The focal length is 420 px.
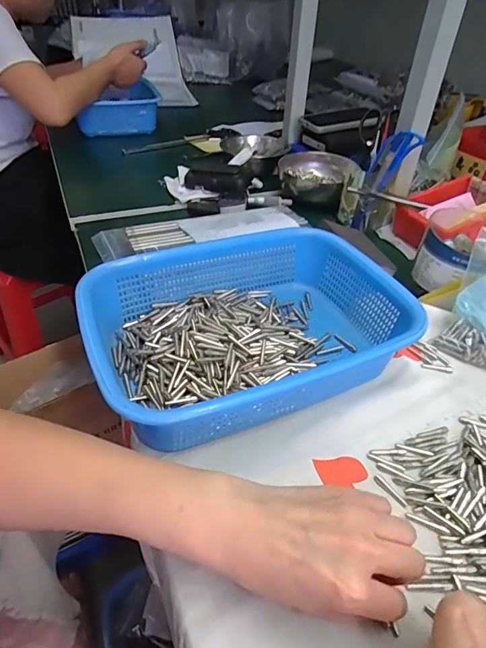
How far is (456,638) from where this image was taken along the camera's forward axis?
0.19 meters

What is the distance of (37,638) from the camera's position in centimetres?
68.0

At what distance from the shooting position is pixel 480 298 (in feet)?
1.39

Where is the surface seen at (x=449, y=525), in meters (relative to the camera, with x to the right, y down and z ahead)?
(0.147, 0.144, 0.299)

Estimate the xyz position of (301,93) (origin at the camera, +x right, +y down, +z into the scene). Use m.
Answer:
(0.106, -0.418, 0.762)

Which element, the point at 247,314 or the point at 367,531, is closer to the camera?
the point at 367,531

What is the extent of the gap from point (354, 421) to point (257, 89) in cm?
106.9

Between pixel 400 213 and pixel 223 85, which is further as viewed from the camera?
pixel 223 85

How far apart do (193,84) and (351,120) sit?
868mm

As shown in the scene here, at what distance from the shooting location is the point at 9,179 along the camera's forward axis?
36.60 inches

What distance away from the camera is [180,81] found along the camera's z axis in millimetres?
1344

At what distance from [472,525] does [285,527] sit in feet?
0.51

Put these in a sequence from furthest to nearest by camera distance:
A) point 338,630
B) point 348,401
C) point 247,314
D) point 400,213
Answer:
point 400,213, point 247,314, point 348,401, point 338,630

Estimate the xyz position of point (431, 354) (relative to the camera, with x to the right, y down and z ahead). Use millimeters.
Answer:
(196, 32, 436)

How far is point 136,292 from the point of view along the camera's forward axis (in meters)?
0.43

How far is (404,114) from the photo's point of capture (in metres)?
0.54

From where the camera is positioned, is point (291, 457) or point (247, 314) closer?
point (291, 457)

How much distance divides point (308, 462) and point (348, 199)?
40.8 cm

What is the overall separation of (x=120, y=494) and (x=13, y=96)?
2.979 ft

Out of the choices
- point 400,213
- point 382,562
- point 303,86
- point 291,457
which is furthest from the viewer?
point 303,86

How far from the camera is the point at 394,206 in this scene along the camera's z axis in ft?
2.00

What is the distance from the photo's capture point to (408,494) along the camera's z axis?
1.045 feet

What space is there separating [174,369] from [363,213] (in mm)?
378
